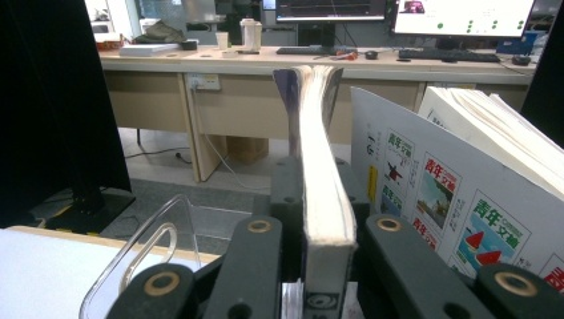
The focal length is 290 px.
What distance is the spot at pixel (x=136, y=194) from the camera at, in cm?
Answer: 165.1 cm
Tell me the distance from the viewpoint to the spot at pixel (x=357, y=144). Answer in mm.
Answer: 209 mm
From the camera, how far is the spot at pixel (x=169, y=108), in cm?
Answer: 158.6 cm
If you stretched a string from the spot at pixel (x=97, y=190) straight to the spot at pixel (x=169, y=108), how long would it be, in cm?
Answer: 55.8 cm
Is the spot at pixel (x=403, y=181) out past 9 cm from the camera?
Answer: yes
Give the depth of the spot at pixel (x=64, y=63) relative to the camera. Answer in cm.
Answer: 115.7 cm
